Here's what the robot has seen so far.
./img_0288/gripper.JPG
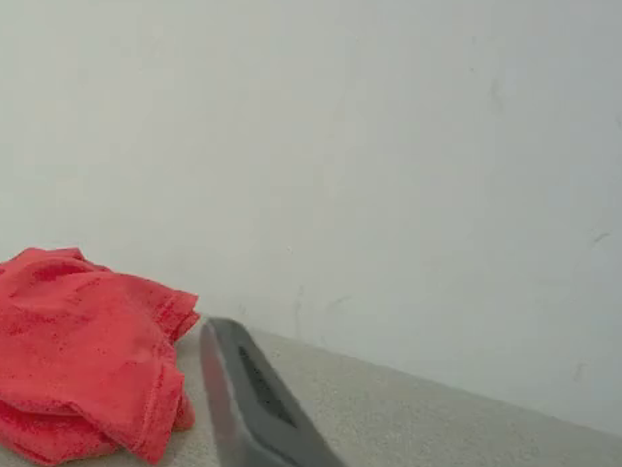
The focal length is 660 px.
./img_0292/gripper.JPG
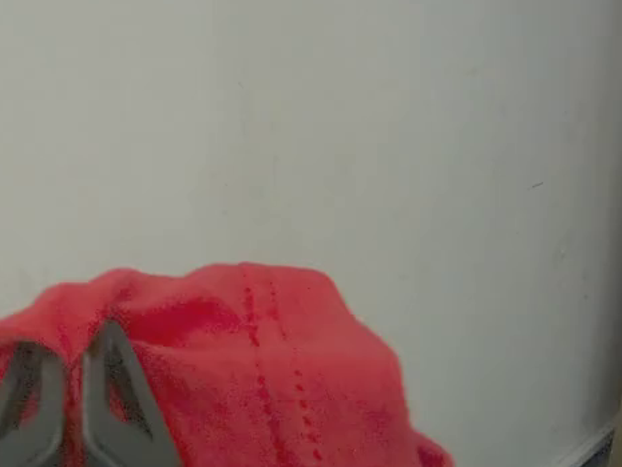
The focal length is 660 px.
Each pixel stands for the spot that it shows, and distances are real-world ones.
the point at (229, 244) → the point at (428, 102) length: 0.27 m
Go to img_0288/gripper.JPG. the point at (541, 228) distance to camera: 0.67 m
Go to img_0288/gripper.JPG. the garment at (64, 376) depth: 0.34 m
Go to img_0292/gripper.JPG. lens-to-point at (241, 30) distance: 0.52 m
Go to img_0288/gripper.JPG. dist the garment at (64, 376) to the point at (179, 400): 0.07 m
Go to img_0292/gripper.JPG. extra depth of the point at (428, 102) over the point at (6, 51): 0.32 m
